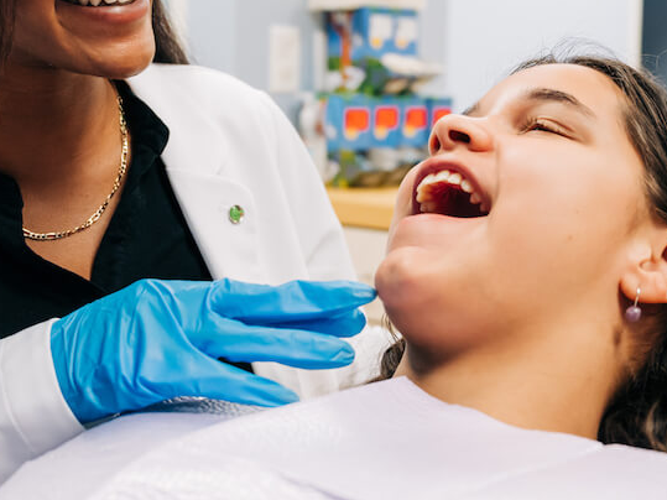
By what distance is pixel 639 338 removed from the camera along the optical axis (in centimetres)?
107

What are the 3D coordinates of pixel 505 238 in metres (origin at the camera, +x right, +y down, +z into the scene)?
(0.16, -0.01, 1.00)

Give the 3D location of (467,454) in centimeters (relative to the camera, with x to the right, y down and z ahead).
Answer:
(10, 15, 83)

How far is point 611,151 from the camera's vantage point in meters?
1.04

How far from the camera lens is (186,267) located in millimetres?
1192

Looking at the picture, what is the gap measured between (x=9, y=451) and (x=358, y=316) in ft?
1.06

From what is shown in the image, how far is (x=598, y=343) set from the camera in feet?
3.39

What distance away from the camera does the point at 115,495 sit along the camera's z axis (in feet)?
2.50

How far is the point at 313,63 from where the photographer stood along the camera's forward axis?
8.61 ft

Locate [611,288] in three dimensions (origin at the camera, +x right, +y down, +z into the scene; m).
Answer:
(0.26, 0.04, 1.04)

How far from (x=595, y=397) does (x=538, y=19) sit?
4.00 m

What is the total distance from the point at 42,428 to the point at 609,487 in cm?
42

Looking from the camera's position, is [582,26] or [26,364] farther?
[582,26]

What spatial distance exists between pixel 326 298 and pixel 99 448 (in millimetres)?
225

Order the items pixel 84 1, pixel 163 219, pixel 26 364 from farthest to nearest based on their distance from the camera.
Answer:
1. pixel 163 219
2. pixel 84 1
3. pixel 26 364

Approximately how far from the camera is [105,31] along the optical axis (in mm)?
980

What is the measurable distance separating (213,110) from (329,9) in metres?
1.31

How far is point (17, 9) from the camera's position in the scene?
0.96 meters

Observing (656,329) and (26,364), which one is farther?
(656,329)

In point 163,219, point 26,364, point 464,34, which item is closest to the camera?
point 26,364

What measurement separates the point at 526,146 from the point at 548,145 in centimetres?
2

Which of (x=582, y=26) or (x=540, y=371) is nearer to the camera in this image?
(x=540, y=371)

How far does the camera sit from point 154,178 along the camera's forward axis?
1.21m
